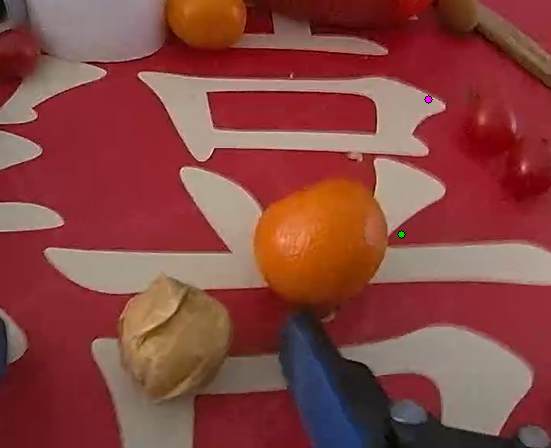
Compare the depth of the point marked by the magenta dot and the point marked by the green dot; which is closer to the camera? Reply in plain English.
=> The point marked by the green dot is closer to the camera.
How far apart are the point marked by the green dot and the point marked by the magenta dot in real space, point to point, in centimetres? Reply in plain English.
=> 7.8 centimeters
